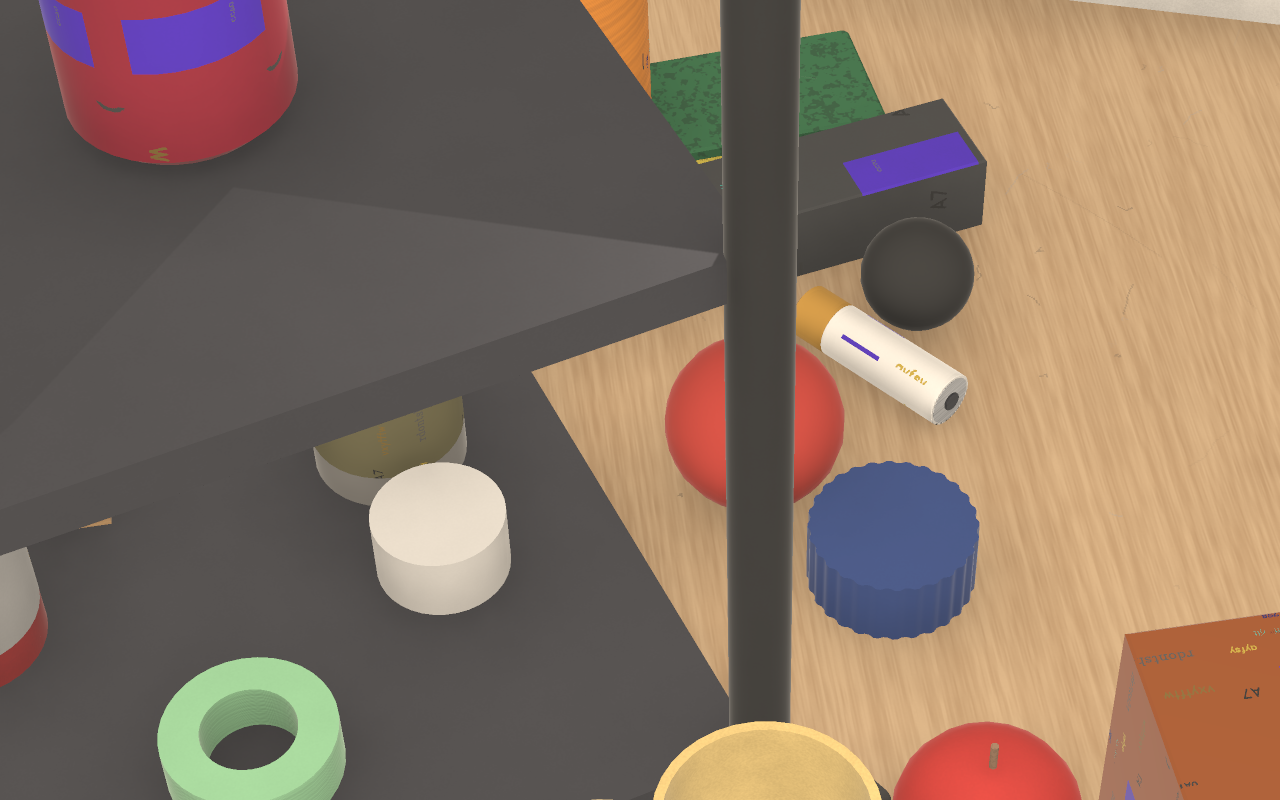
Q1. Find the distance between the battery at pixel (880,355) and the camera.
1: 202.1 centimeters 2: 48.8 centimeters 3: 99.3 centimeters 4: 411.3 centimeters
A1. 3

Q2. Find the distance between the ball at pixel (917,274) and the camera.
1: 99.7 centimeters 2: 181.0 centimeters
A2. 1

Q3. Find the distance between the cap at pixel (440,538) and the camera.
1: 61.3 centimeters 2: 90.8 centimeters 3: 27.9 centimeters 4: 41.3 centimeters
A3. 2

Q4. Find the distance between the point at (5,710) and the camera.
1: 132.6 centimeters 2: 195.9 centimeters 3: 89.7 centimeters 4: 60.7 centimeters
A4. 3

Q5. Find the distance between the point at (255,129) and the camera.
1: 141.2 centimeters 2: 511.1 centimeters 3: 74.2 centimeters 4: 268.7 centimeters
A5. 3

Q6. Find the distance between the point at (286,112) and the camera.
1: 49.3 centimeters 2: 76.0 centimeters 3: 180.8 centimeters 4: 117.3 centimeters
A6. 2

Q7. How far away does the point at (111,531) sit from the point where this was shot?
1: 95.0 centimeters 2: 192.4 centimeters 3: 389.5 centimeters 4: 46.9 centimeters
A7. 1

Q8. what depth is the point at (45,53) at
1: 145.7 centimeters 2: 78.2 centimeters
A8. 2

